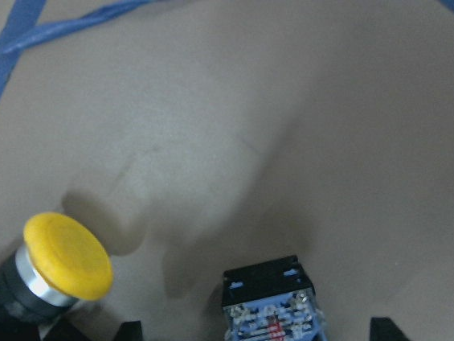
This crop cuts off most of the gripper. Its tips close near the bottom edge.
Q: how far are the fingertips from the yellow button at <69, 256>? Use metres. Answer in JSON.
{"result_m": 0.081}
